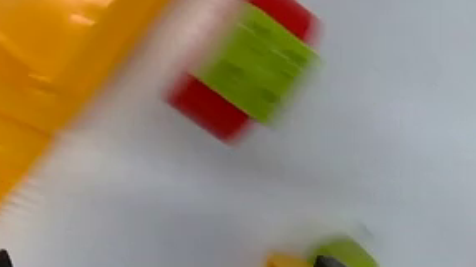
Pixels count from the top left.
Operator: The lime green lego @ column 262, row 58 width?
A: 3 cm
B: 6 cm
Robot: A
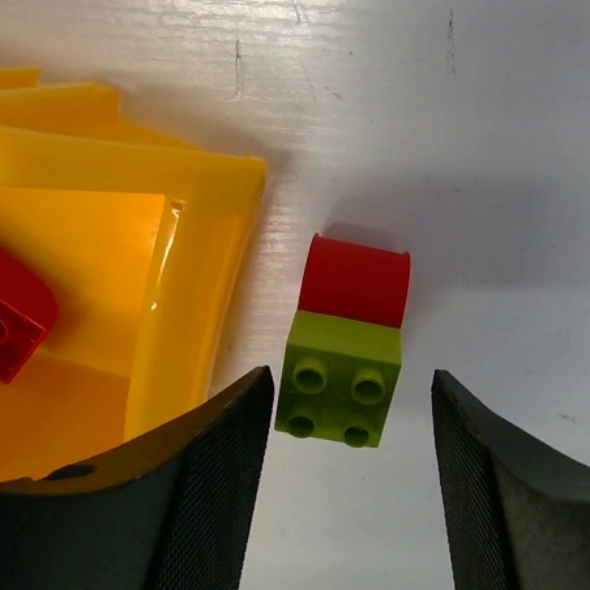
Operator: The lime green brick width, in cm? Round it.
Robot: 3 cm
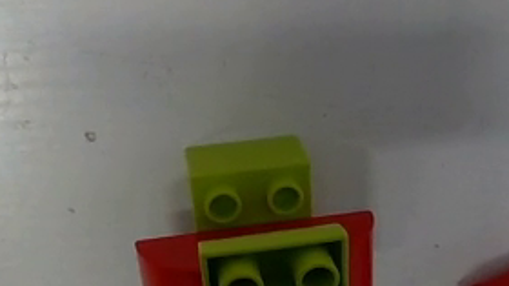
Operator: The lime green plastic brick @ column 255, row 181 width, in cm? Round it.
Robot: 3 cm
